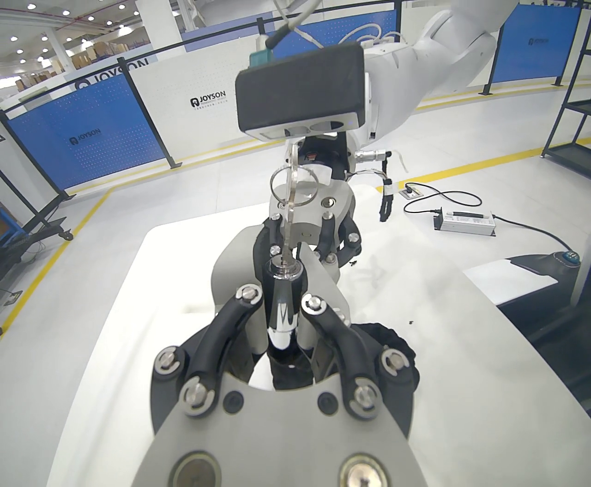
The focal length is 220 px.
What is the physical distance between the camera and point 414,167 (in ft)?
5.630

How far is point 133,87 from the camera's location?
7.047ft

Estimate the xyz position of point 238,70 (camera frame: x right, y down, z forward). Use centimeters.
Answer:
(-46.5, -183.7, 222.0)

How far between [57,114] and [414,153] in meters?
3.638

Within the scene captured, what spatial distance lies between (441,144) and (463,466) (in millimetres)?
2405

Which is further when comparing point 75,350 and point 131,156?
point 131,156

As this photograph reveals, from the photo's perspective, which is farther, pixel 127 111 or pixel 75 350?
pixel 127 111

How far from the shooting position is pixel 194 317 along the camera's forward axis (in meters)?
0.309

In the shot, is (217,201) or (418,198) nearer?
(418,198)

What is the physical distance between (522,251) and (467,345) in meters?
1.166

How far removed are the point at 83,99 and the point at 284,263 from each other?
3.283m

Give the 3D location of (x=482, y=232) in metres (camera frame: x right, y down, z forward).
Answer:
(1.030, -0.076, 1.091)

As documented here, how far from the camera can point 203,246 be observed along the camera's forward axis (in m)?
0.485

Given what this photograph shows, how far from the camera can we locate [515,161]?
1500mm

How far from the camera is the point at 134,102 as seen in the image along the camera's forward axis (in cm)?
222.8

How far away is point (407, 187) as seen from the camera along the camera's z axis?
152.0cm

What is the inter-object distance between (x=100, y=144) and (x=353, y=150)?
3.291 m

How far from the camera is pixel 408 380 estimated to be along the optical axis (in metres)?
0.065

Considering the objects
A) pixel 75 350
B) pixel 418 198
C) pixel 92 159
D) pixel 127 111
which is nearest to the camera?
pixel 75 350

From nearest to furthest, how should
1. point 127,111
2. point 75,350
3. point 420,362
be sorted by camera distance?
point 420,362 < point 75,350 < point 127,111

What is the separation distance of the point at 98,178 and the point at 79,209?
20.42 inches

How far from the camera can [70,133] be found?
229.4 cm

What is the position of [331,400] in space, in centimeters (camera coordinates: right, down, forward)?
(1.3, 4.0, 5.7)
